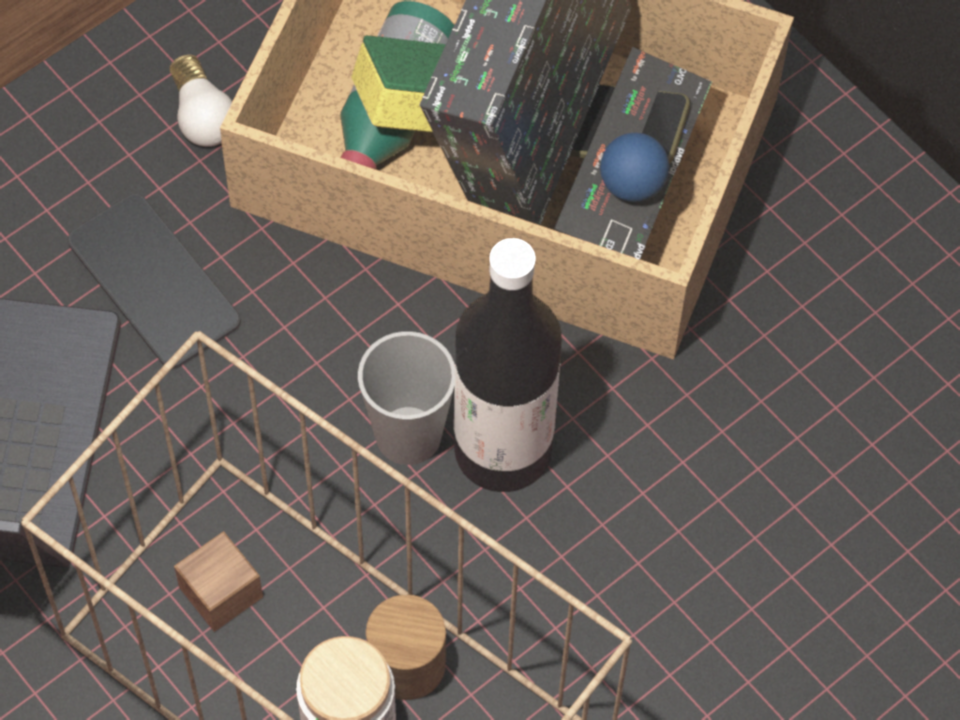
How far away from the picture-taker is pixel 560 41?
6.515 ft

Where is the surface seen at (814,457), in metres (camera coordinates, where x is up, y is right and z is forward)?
(-0.075, 0.259, 2.057)

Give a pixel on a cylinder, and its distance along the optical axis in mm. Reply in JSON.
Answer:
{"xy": [410, 643], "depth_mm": 1912}

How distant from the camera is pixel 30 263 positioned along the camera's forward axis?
2125 millimetres

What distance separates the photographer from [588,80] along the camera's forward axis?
206.7 centimetres

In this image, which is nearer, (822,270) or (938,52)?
(822,270)

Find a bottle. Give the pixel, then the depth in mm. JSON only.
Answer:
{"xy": [506, 377], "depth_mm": 1870}

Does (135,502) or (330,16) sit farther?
(330,16)

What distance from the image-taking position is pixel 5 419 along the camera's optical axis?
2049mm

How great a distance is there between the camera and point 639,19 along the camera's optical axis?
216.3 centimetres

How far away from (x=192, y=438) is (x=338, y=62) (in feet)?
1.184

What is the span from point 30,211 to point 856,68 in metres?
0.988

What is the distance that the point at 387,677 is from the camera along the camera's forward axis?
6.110 feet

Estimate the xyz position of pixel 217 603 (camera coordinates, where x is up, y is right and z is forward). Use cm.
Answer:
(-17.8, -19.2, 194.7)

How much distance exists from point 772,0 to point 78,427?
107.9cm

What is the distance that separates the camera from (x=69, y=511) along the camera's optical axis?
6.610 ft

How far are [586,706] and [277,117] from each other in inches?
24.91

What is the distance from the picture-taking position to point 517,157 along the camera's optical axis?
6.465 feet

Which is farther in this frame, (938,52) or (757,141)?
(938,52)
